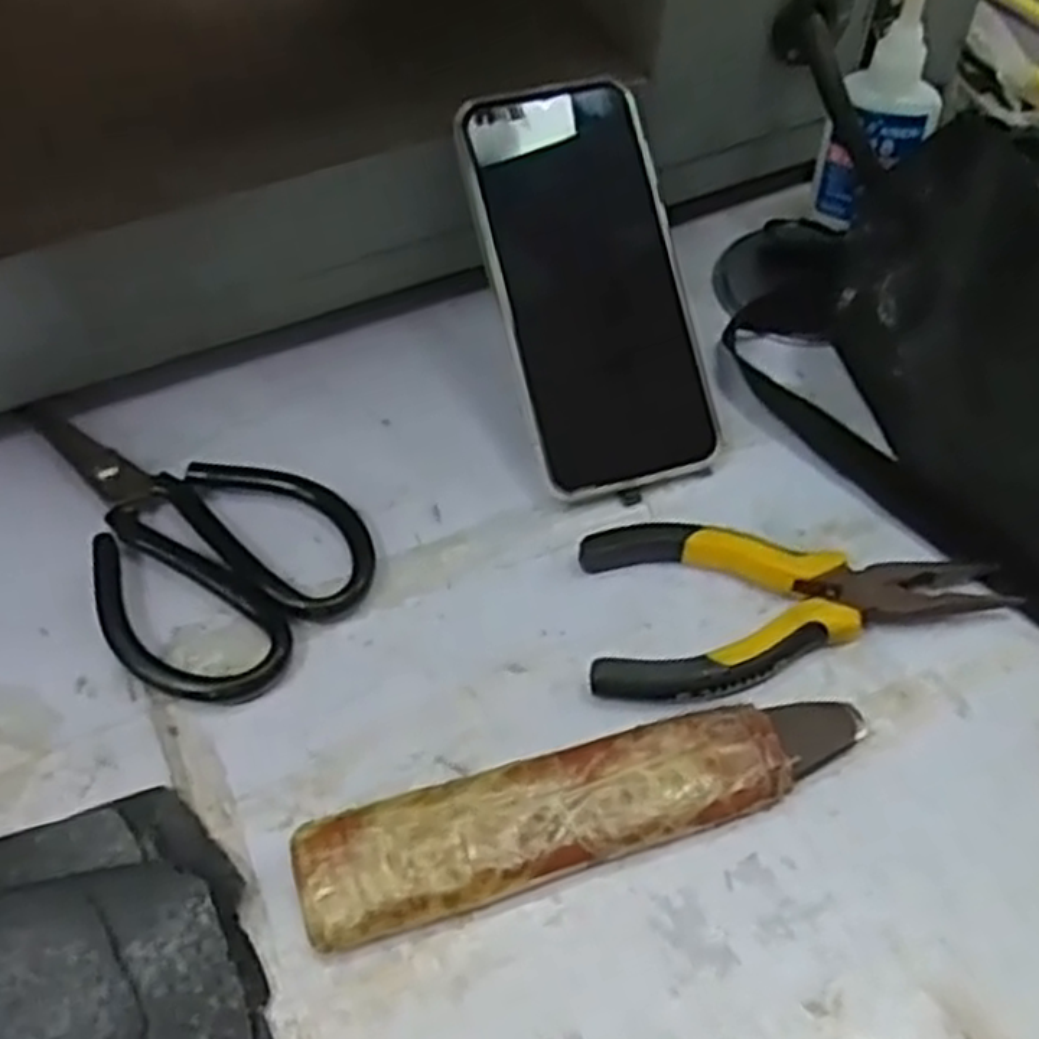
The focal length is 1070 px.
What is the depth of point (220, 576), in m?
0.41
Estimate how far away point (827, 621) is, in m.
0.38
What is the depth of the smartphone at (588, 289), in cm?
43.3
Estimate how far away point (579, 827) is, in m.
0.34
